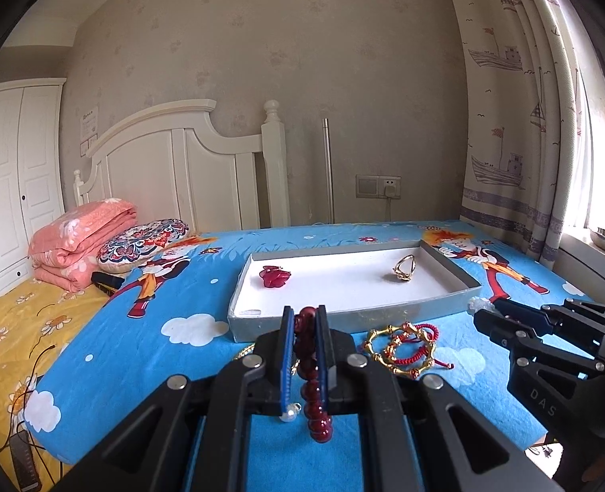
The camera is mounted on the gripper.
**ok so the point at <134, 274> and the point at <157, 66>, which one is further away from the camera in this shot**
point at <157, 66>

**Depth of the point at <353, 331> from the viewer? Give it in meters. Just the number.**
0.241

**From where this photo was taken, how far away is the point at <303, 285>? Give it in meters. Just the number.**
0.339

**Work out how far the point at <267, 419> is from the camera's viewpoint. Give it in meters. Just the number.**
0.152

**Are the camera and the point at <445, 82> separated by more than 0.3 m? Reply YES or NO.**
YES

**Where along the depth axis is the point at <257, 118>, counting from the camera? Give it in meters. Just the number.**
0.902

**In three-dimensional space, how far apart are the point at <157, 66> and the point at <134, 274>? Give it in meters. Just the number.**
1.197

